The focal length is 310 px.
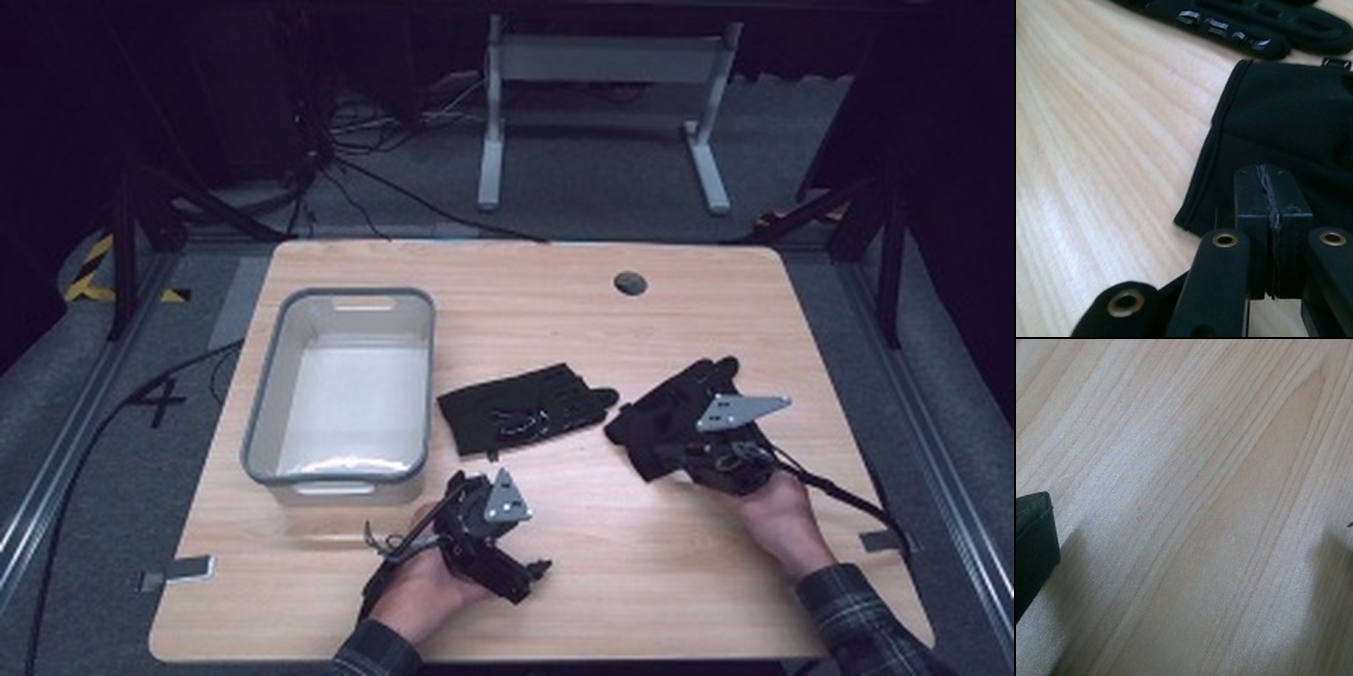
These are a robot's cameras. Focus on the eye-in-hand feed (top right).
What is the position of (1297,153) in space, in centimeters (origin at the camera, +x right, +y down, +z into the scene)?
(4.2, -0.5, 10.8)

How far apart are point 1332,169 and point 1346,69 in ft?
0.221

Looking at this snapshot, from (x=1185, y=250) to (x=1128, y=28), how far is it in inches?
5.47

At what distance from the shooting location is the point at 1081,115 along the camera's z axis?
6.29 inches

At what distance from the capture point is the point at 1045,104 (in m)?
0.168

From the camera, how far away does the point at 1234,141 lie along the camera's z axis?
120mm

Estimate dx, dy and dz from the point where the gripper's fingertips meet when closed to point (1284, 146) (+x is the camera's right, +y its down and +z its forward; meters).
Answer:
(0.011, -0.015, 0.002)

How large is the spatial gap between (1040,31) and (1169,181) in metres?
0.138

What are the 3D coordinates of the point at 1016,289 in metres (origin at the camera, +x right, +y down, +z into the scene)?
(-0.060, 0.044, 0.122)

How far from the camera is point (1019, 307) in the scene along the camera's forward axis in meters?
0.118

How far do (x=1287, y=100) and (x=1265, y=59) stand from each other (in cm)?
4.1

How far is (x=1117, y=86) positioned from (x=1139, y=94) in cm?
1.4

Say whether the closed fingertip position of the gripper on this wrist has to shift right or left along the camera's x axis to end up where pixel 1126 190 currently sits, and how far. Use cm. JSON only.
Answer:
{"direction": "left", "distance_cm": 5.1}

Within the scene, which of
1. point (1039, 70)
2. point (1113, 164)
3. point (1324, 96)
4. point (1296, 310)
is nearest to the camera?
point (1296, 310)

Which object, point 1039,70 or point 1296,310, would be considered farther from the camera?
point 1039,70

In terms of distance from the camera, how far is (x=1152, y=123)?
0.489 ft

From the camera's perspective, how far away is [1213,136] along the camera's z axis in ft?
0.407

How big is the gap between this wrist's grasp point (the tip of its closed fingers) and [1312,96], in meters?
0.048

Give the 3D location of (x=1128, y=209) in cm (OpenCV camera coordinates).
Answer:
(-2.2, 1.7, 12.9)

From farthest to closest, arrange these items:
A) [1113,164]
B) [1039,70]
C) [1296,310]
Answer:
1. [1039,70]
2. [1113,164]
3. [1296,310]

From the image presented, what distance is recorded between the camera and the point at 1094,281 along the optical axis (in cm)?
11.7

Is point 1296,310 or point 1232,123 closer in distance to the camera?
point 1296,310

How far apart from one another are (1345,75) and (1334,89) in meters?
0.013

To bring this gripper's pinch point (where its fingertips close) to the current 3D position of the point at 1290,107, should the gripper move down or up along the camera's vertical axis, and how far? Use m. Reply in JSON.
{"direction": "up", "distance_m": 0.032}

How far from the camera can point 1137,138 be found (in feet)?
0.480

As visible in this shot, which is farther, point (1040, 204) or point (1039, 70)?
point (1039, 70)

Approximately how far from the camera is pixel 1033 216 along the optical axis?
13.6cm
